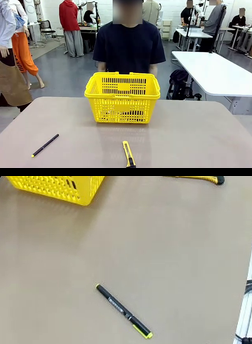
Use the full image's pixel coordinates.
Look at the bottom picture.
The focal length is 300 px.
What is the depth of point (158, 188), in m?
0.63
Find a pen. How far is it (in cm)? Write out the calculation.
Position in the image: (123, 310)
Opposite edges: (98, 285), (150, 337)
Span in pixels = √((150 − 98)² + (337 − 285)²) = 74 px
True span ≈ 13.2 cm
Depth = focal length × true span / span in pixels = 300 × 13.2 / 74 = 53.5 cm
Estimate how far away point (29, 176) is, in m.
0.57
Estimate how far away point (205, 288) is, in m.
0.53
